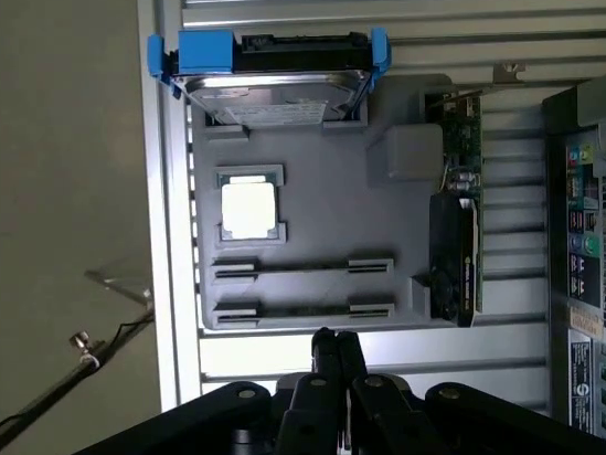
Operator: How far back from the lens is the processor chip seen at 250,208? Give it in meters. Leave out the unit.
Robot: 0.347
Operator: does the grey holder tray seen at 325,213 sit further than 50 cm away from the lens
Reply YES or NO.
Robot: NO
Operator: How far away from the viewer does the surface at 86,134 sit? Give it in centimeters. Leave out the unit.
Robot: 121.6
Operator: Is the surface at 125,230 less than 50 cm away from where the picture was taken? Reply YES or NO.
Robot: NO
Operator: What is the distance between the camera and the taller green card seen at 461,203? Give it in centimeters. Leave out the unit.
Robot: 29.5
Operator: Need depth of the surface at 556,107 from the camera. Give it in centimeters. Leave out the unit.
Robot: 33.3
